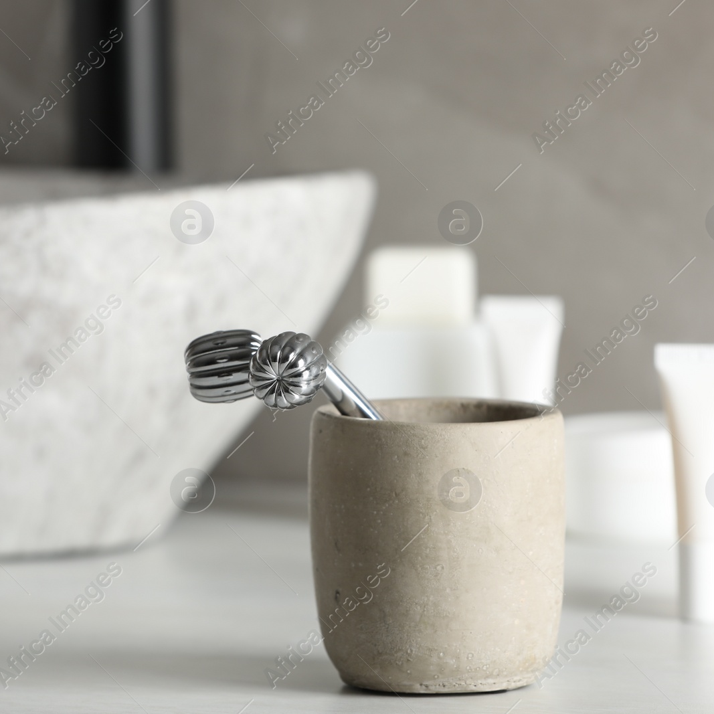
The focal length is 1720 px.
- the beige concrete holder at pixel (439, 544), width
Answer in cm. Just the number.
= 7.8
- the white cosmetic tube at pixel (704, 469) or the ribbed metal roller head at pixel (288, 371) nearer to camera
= ribbed metal roller head
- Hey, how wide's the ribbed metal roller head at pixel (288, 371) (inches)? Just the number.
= 0.9
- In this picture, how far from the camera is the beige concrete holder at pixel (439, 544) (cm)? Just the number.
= 52.8
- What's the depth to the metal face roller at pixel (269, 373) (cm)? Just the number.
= 51.8
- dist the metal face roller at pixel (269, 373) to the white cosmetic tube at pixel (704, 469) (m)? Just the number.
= 0.203
